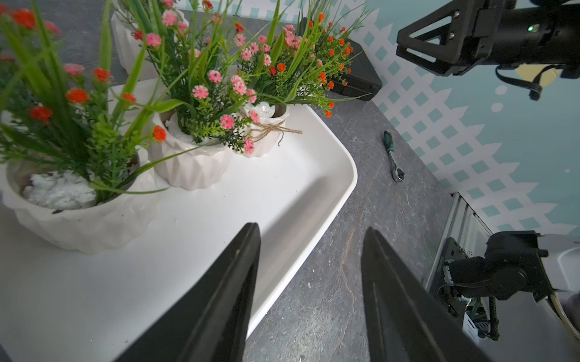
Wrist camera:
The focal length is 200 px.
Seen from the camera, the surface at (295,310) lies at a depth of 10.4 in.
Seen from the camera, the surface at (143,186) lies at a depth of 7.4 in.
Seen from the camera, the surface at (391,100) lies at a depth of 25.2 in.
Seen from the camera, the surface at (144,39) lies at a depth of 5.9 in.
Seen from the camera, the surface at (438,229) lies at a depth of 19.6 in.
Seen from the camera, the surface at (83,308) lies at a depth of 6.8 in.
